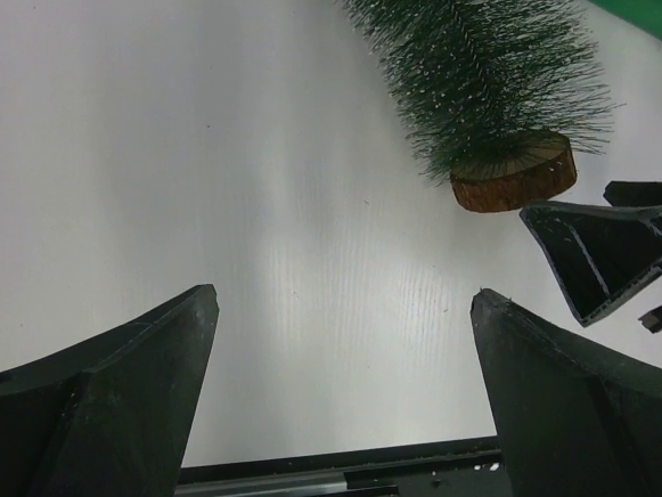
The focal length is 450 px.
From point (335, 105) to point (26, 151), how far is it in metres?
0.215

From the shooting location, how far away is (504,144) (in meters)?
0.306

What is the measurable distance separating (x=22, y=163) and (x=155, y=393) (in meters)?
0.273

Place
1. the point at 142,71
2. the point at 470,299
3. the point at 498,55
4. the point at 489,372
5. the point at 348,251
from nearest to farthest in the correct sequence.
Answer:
the point at 489,372, the point at 498,55, the point at 142,71, the point at 348,251, the point at 470,299

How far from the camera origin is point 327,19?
0.320 meters

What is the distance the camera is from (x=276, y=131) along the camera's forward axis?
12.90 inches

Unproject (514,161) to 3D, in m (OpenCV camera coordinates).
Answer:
(0.122, -0.058, 0.293)

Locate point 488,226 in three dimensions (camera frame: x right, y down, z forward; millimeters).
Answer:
(134, -19, 376)

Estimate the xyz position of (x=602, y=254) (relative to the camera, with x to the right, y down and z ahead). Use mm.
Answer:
(141, 3, 227)

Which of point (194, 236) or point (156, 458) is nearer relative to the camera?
point (156, 458)

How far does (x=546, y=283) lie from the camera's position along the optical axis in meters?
0.397

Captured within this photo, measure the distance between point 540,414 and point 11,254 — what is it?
342 mm

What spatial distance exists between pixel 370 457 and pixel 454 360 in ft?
0.373

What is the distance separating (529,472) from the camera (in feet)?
0.334

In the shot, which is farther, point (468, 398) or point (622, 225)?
point (468, 398)

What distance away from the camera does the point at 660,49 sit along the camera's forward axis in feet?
1.235

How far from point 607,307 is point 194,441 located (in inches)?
12.28

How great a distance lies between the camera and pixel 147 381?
100 mm

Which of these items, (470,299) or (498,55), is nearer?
(498,55)

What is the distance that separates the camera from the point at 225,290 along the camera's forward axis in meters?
0.342

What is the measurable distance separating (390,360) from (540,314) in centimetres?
14.7

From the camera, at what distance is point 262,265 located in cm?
34.4

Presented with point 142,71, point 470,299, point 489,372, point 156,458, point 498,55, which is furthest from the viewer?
point 470,299
